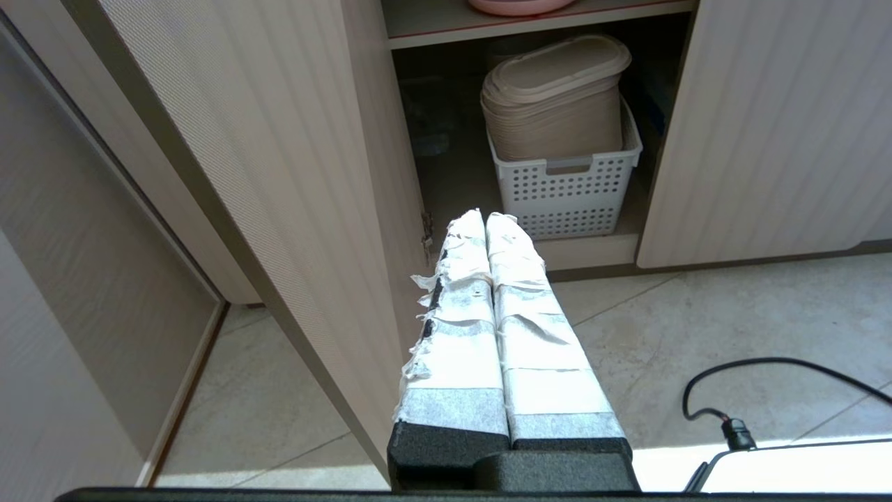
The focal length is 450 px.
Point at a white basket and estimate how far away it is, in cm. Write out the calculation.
Location: (562, 192)
Endpoints: (503, 200), (638, 160)
Size in pixels = √((638 − 503)² + (200 − 160)²) = 141 px
Actual size ≈ 24.2 cm
Distance = focal length × actual size ÷ size in pixels = 450 × 24.2 ÷ 141 = 77.2 cm
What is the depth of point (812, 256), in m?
0.884
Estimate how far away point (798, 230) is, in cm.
80.6
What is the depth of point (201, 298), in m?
0.913
